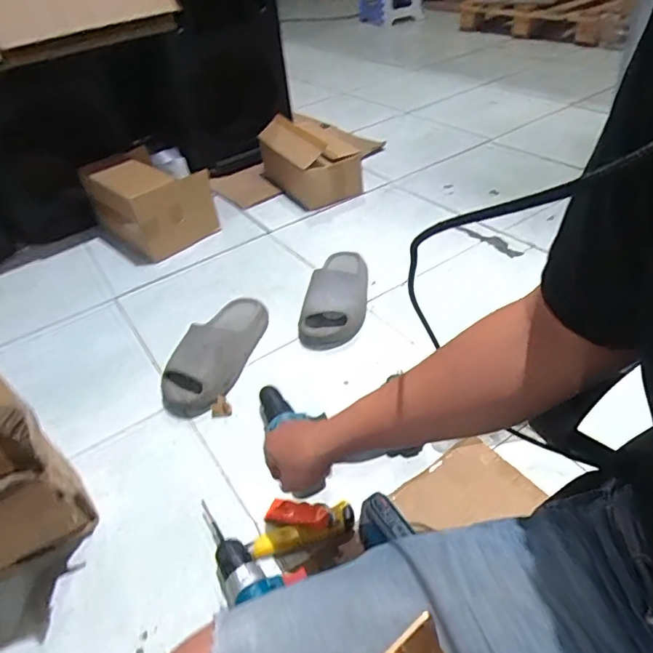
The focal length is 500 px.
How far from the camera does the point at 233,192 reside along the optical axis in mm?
1582

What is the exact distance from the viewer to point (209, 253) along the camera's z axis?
1.267 m

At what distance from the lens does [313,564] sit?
63.2 centimetres

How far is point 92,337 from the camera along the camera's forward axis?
3.448ft

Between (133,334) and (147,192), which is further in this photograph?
(147,192)

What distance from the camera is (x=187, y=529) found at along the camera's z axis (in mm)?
708

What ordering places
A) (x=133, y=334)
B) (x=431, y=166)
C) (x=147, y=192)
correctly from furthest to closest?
(x=431, y=166) > (x=147, y=192) > (x=133, y=334)

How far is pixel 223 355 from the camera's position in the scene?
897 millimetres

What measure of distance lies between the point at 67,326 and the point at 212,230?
1.450ft

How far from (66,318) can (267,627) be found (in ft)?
3.160

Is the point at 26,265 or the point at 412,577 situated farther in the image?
the point at 26,265

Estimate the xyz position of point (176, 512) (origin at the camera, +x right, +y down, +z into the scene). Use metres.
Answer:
(-0.217, 0.268, 0.728)

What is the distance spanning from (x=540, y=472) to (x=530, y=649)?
15.33 inches

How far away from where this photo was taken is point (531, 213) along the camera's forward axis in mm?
1246

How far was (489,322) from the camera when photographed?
1.497 feet

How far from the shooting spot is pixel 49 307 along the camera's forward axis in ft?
3.811

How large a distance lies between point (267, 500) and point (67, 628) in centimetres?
27.6

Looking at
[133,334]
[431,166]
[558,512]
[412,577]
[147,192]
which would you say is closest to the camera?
[412,577]

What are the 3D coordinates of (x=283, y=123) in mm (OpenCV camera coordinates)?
(-129, -618, 1533)

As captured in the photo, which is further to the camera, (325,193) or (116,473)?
(325,193)

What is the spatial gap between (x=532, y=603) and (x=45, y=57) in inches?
52.81

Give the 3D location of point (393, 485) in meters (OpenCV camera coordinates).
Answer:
(0.094, 0.222, 0.704)

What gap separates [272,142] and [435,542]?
4.403ft
